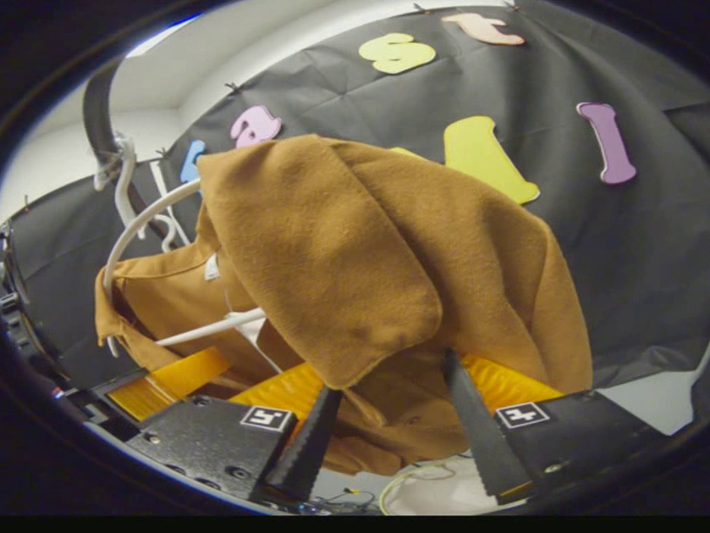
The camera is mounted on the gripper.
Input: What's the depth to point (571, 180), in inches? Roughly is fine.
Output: 16 in
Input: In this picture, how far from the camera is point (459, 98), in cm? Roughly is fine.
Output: 43 cm
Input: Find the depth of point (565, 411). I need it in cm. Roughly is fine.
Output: 5 cm
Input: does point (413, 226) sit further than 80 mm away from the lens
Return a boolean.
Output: true
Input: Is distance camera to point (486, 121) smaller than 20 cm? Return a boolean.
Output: false
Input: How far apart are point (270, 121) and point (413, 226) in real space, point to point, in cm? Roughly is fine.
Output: 77 cm
